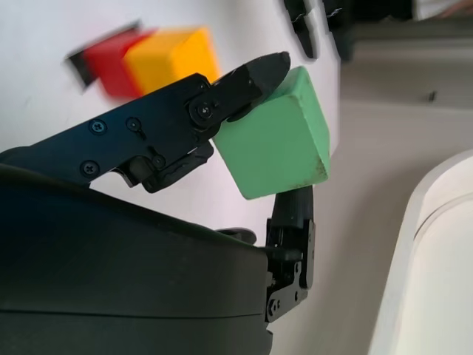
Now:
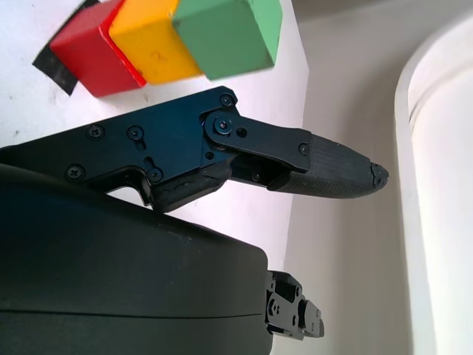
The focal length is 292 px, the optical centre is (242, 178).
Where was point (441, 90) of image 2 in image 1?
[461, 207]
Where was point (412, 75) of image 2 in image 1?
[434, 182]
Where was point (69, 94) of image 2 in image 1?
[85, 89]
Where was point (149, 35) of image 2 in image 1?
[154, 64]
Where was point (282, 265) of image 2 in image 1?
hidden
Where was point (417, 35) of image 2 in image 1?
[452, 147]
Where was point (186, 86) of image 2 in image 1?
hidden
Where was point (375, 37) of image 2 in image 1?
[411, 136]
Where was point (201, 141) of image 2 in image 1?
moved
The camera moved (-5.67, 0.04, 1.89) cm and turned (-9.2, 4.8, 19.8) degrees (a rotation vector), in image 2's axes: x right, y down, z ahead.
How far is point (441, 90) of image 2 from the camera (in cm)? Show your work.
In image 1: (461, 207)
Lens distortion: small
Corrected for the turn = (461, 207) rotated by (9.2, -4.8, -19.8) degrees = (418, 92)
Disparity in x = 418 - 441 = -23 px
Pixels from centre = 418 - 242 = 176 px
Depth = (focal length · move right - pixels from centre · move ahead) / disparity = (292 · (-5.67) - 176 · 1.89) / (-23) = (-1655.64 - 332.64) / (-23) = -1988.28 / (-23) = 86.4 cm
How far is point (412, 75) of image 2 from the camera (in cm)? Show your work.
In image 1: (434, 182)
Lens distortion: small
Corrected for the turn = (434, 182) rotated by (9.2, -4.8, -19.8) degrees = (388, 76)
Disparity in x = 388 - 412 = -24 px
Pixels from centre = 388 - 242 = 146 px
Depth = (focal length · move right - pixels from centre · move ahead) / disparity = (292 · (-5.67) - 146 · 1.89) / (-24) = (-1655.64 - 275.94) / (-24) = -1931.58 / (-24) = 80.5 cm
